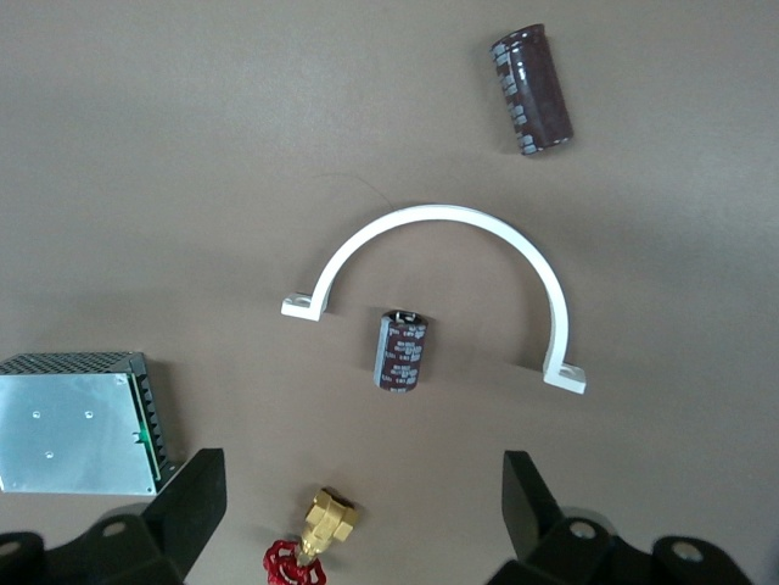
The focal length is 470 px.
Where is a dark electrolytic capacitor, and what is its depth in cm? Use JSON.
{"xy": [403, 350], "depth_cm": 29.6}
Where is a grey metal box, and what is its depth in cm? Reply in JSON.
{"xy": [73, 421], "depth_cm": 33.1}
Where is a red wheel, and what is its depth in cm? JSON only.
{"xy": [290, 567], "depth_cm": 35.8}
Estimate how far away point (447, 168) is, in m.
0.289
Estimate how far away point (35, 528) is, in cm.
41.3
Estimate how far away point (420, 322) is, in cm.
30.2
